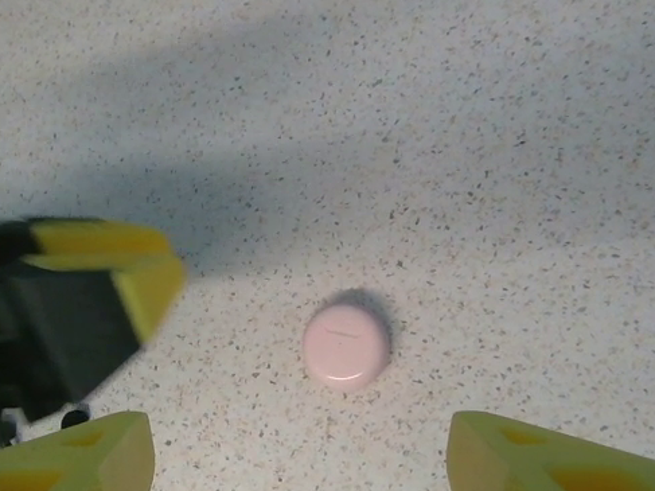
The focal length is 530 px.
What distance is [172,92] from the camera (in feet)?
1.34

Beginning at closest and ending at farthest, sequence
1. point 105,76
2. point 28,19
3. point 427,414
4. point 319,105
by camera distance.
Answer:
point 427,414, point 319,105, point 105,76, point 28,19

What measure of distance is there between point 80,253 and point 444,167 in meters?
0.21

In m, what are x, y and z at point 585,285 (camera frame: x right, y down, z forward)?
(0.137, 0.021, 0.288)

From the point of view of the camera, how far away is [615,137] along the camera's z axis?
1.008 ft

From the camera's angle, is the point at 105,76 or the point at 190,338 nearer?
the point at 190,338

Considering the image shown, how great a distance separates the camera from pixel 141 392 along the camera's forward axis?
0.34m

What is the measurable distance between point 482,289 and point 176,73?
0.29 meters

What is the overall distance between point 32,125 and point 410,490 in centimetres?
41.5

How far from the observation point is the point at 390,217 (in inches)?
12.94

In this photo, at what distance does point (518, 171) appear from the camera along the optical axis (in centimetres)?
31.6

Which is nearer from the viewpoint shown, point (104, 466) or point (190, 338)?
point (104, 466)

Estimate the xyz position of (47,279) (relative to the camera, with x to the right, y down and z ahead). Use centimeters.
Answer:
(-10.4, 1.3, 18.8)

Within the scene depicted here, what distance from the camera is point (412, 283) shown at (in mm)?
313

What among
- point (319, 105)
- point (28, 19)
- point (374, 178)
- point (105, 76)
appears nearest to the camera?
point (374, 178)

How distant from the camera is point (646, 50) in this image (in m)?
0.32

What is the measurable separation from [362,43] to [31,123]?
0.29 meters

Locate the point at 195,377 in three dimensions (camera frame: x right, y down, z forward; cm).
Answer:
(-8.4, 8.4, 33.1)

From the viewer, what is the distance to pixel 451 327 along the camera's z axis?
300mm

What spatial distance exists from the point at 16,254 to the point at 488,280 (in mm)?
240

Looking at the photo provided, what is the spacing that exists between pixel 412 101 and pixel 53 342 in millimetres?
259

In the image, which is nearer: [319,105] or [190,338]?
[190,338]

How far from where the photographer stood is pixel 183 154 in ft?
1.27
